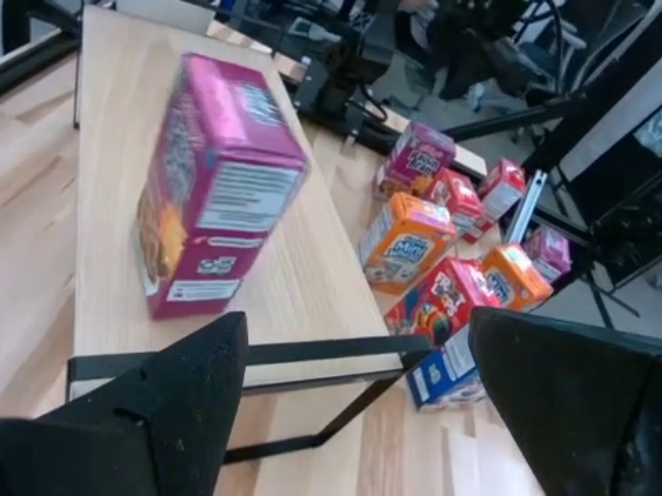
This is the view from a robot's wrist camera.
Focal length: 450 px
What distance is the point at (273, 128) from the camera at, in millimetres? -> 192 millimetres
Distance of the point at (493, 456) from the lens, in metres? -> 0.485 metres
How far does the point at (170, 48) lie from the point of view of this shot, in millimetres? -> 434 millimetres
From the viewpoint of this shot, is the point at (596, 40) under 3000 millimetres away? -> nope
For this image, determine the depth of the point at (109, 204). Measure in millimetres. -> 282 millimetres
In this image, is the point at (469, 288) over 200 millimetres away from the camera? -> yep
